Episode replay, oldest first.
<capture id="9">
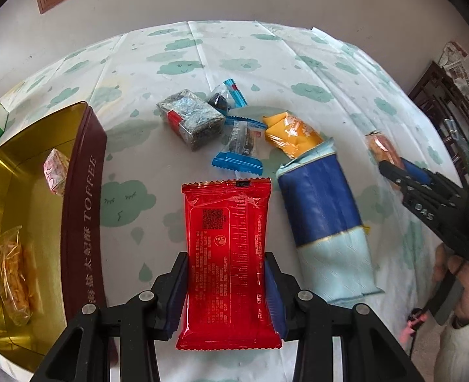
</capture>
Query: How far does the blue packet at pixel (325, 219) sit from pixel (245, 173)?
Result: roughly 80 millimeters
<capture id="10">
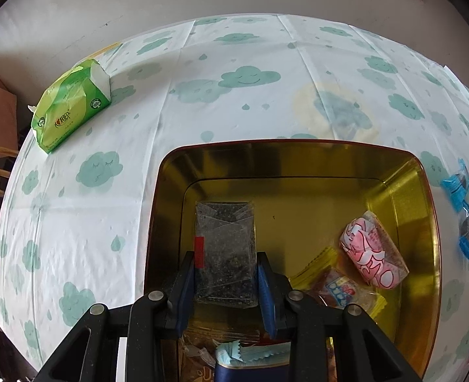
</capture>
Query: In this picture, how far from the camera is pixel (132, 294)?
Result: roughly 129 millimeters
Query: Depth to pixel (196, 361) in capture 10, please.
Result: roughly 90 millimeters
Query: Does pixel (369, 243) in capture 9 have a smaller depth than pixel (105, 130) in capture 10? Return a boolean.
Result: true
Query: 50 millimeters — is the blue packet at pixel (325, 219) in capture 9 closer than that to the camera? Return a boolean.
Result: false
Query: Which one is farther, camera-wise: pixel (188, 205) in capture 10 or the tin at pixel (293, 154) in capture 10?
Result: pixel (188, 205) in capture 10
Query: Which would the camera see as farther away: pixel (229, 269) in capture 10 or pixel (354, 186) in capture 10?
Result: pixel (354, 186) in capture 10
